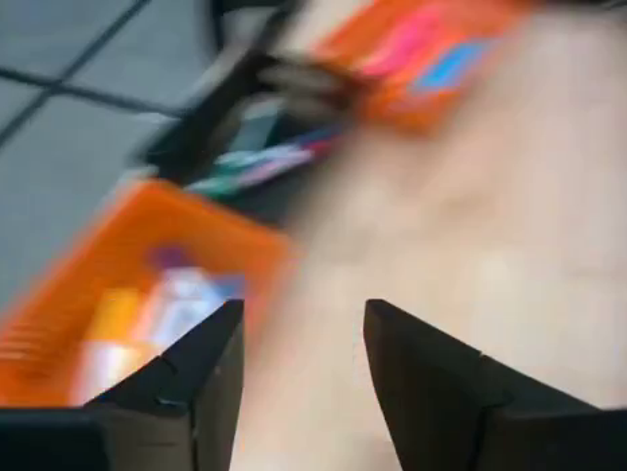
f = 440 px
If I want the jaws centered on the orange bin at (22, 364) vertically in the wrist view, how far up or down do I go?
=> 8.8 cm down
I need the approach-axis distance from the fingertips to the orange bin at (22, 364).
=> ~10.7 cm
Left of the end effector or right of it, where's the orange bin at (22, 364)?
=> left
